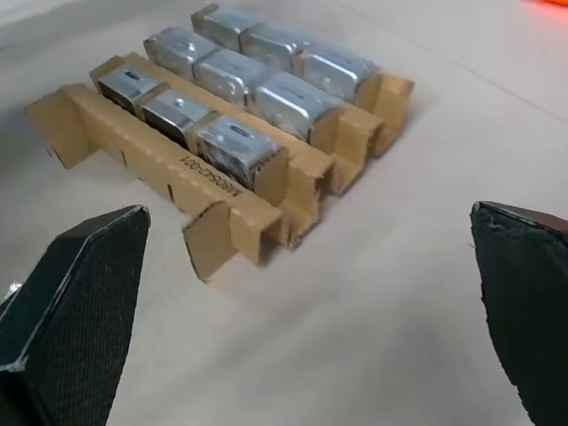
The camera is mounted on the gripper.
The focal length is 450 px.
Which is closer to the camera if you compare the surface at (545, 418) and the tray seen at (151, 159)?
Answer:
surface at (545, 418)
Need depth of the surface at (242, 369) from the camera. Answer in cm. Number only.
Answer:
20.7
closest to cam between the surface at (252, 292) and the surface at (390, 166)?
Answer:
surface at (252, 292)
Would the surface at (354, 323) be farther from the viewpoint than the surface at (98, 126)?
Answer:
No.
Work out how far the surface at (557, 129) is from the camera's viewpoint. Answer in cm. Number only.
Answer:
28.9
